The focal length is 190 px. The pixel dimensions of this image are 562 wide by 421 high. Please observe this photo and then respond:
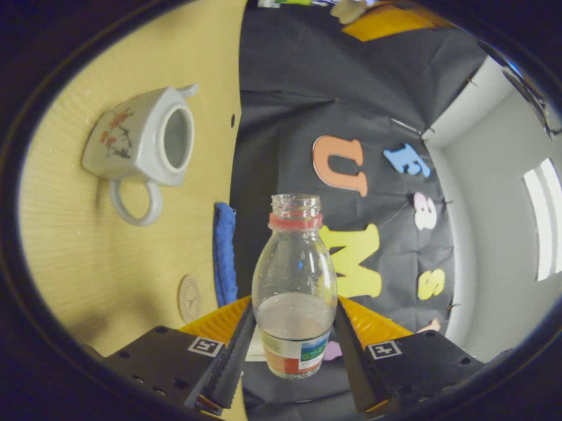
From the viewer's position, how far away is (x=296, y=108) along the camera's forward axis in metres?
0.908

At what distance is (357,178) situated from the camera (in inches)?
33.56

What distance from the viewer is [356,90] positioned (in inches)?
31.11

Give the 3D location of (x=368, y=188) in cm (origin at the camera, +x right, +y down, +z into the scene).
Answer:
(42.3, -12.3, 84.8)

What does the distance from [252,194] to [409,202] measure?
85.1cm

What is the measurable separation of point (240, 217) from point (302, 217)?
60.5 cm

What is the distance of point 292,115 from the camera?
2.900 ft

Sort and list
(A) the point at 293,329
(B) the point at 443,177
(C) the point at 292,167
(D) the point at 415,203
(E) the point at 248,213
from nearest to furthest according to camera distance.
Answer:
(A) the point at 293,329
(E) the point at 248,213
(C) the point at 292,167
(D) the point at 415,203
(B) the point at 443,177

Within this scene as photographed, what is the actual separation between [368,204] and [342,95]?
74.7cm

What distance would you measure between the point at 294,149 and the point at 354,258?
60.6 centimetres

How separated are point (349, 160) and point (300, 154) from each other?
0.265 m

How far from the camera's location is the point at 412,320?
649mm

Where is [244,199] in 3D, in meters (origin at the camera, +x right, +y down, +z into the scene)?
(-0.142, -0.047, 0.711)

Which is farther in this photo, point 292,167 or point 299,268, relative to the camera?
point 292,167

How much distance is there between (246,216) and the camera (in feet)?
2.279

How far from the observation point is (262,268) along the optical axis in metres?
0.114

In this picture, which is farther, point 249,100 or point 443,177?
point 443,177

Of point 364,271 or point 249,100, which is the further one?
point 249,100

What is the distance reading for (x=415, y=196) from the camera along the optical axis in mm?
908

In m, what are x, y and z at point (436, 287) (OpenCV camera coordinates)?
(0.908, 0.519, 0.739)

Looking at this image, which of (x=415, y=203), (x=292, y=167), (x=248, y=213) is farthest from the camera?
(x=415, y=203)

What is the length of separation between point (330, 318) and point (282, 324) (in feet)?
0.109

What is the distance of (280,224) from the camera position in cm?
11.2
